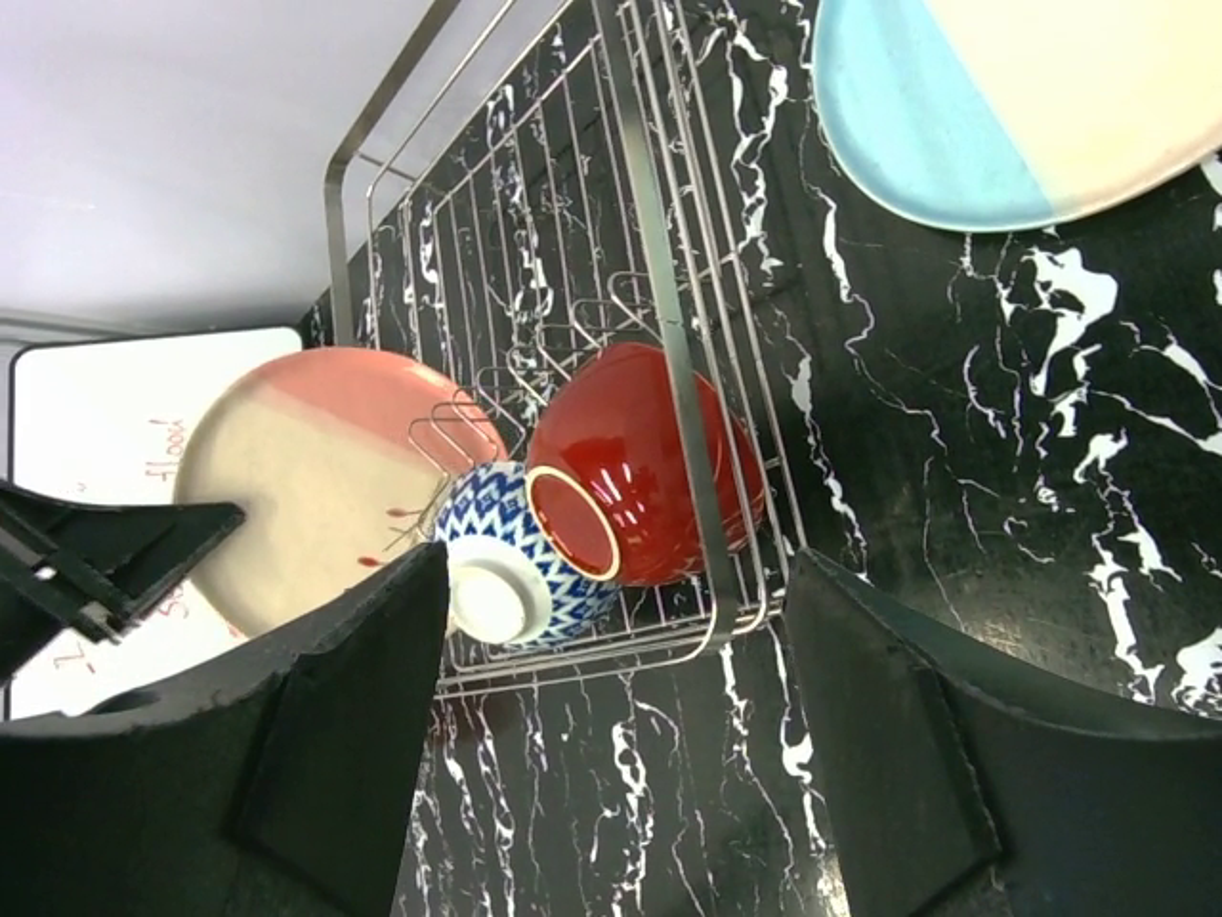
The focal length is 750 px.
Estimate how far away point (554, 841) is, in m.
0.511
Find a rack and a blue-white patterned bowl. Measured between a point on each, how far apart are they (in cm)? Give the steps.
Rack: at (545, 247), depth: about 54.2 cm
Blue-white patterned bowl: at (516, 593), depth: about 37.5 cm
Gap across the image: about 22.2 cm
Depth gap = 54.2 - 37.5 = 16.7 cm
Distance = sqrt(gap across the image^2 + depth gap^2) = sqrt(22.2^2 + 16.7^2) = 27.8 cm
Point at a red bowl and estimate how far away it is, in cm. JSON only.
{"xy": [608, 495], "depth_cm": 30.6}
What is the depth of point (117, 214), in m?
0.654
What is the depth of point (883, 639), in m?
0.094
